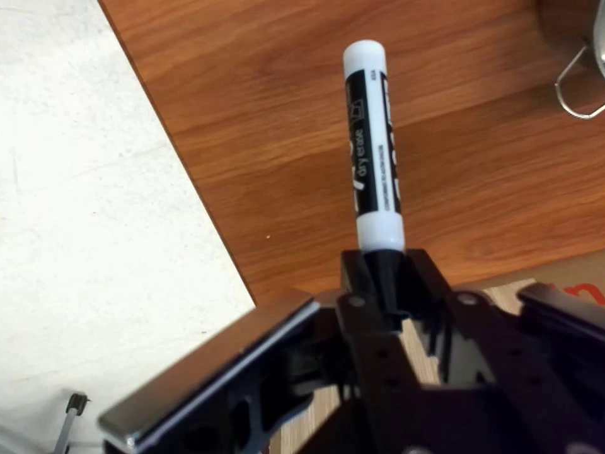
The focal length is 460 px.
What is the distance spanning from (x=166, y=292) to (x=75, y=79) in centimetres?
62.1

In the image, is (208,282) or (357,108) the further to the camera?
(208,282)

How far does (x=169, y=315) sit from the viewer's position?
1.400 metres

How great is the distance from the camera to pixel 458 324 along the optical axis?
0.109 metres

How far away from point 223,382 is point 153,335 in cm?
146.0

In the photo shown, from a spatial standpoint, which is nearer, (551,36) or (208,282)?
(551,36)

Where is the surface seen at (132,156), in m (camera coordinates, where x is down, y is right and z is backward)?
(-0.168, -0.403, -1.107)

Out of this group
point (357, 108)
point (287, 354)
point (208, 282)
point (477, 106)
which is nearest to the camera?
point (287, 354)

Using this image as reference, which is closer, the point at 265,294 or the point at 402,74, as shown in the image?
the point at 402,74

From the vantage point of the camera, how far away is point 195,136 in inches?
12.53

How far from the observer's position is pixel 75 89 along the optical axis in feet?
3.345

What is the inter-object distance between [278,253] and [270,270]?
0.019 m

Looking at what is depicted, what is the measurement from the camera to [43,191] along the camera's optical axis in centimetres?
116.3

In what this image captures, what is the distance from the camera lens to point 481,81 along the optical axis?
29.1 centimetres

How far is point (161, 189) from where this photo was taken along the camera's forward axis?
1.158 m

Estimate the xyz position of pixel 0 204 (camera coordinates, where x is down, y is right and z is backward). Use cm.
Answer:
(-5.6, -76.2, -118.7)

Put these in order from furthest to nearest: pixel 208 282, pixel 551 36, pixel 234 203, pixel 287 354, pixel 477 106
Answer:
1. pixel 208 282
2. pixel 234 203
3. pixel 477 106
4. pixel 551 36
5. pixel 287 354

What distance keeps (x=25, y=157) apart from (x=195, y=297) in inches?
22.15

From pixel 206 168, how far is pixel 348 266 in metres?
0.204

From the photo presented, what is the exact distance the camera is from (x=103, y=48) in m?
0.972

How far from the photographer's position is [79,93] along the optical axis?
102.3 centimetres

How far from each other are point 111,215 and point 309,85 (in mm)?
1035

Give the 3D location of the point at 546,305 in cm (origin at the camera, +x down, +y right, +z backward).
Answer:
(2.0, 6.3, -11.8)
